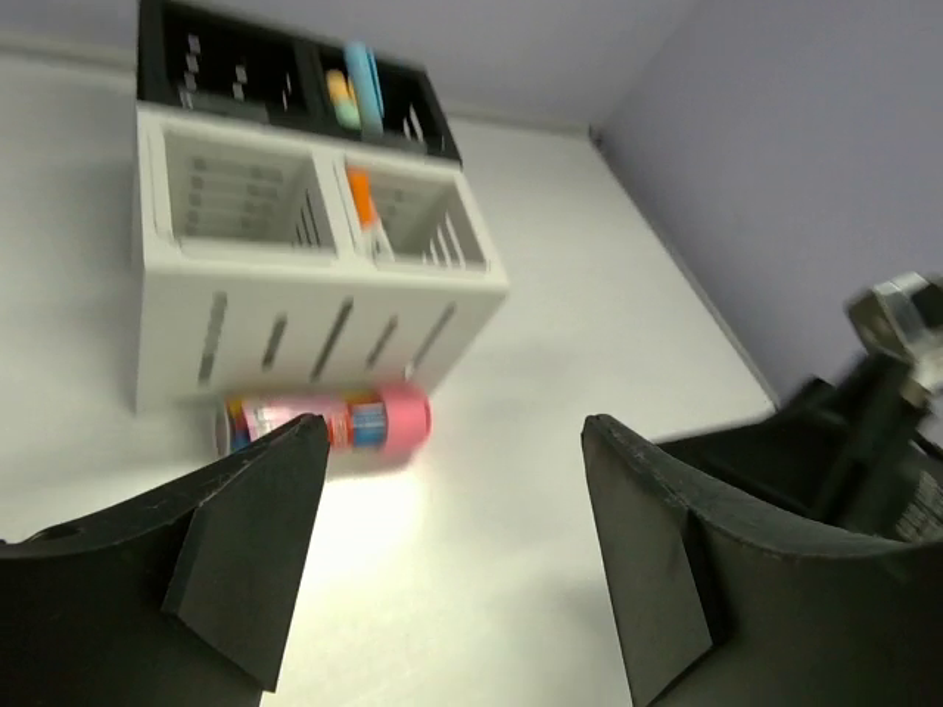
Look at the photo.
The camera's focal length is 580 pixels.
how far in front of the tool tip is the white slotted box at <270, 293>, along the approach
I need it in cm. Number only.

11.7

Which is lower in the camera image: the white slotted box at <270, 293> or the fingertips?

the fingertips

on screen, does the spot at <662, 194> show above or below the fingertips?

above

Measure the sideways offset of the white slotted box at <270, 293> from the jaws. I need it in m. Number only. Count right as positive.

-0.092

